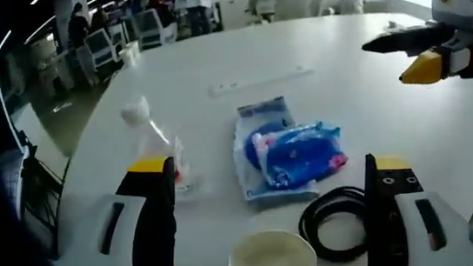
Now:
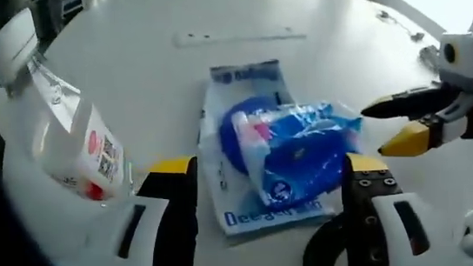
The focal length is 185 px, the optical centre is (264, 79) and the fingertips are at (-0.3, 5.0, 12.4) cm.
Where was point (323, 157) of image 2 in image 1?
[312, 156]
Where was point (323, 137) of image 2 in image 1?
[309, 142]
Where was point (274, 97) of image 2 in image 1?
[281, 122]
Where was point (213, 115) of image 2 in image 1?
[241, 137]
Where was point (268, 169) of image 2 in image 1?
[273, 164]
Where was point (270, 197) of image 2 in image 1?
[274, 181]
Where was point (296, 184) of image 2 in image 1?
[291, 173]
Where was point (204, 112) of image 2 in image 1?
[235, 136]
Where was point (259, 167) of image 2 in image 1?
[266, 163]
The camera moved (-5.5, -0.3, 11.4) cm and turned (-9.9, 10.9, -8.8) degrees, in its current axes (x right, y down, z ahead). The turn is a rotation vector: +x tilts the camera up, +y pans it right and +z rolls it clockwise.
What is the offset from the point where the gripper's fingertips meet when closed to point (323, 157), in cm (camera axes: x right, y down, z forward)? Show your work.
Match in image 1: (312, 156)
Lens distortion: large, but it has little effect on this depth
Corrected for the turn = (312, 156) rotated by (9.9, -10.9, 8.8) degrees = (265, 123)
Disparity in x = 265 - 323 = -58 px
Pixels from centre = 265 - 264 = 1 px
Depth = (focal length * move right - pixels from centre * move ahead) / disparity = (185 * (-5.5) - 1 * 11.4) / (-58) = (-1017.5 - 11.4) / (-58) = -1028.9 / (-58) = 17.7 cm
Right of the camera ≈ 6.4 cm
Down from the camera ≈ 8.3 cm
From the fingertips = (right, down, depth) - fingertips = (6.4, 8.3, 17.7) - (-0.3, 5.0, 12.4) = (6.7, 3.3, 5.3) cm
Is that point where the fingertips would close? no
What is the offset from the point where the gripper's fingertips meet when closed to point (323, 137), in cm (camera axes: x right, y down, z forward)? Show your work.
Match in image 1: (309, 142)
Lens distortion: small
Corrected for the turn = (309, 142) rotated by (9.9, -10.9, 8.8) degrees = (265, 110)
Disparity in x = 265 - 323 = -58 px
Pixels from centre = 265 - 264 = 1 px
Depth = (focal length * move right - pixels from centre * move ahead) / disparity = (185 * (-5.5) - 1 * 11.4) / (-58) = (-1017.5 - 11.4) / (-58) = -1028.9 / (-58) = 17.7 cm
Right of the camera ≈ 6.1 cm
Down from the camera ≈ 6.0 cm
From the fingertips = (right, down, depth) - fingertips = (6.1, 6.0, 17.7) - (-0.3, 5.0, 12.4) = (6.4, 1.0, 5.3) cm
Is that point where the fingertips would close? no
